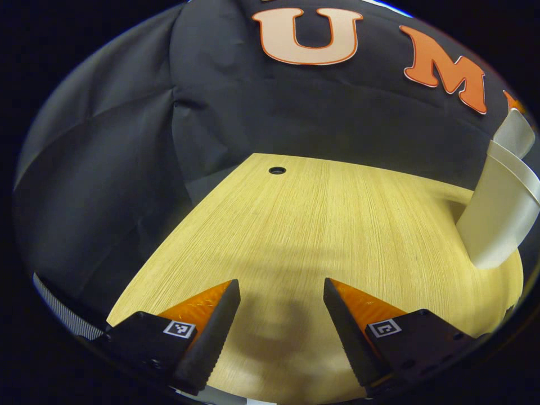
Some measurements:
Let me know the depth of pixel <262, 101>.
Maybe 470 mm.
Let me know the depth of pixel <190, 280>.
Maybe 208 mm.
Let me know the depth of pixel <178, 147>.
Maybe 603 mm.
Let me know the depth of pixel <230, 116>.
Maybe 529 mm.
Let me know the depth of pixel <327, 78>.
Maybe 364 mm.
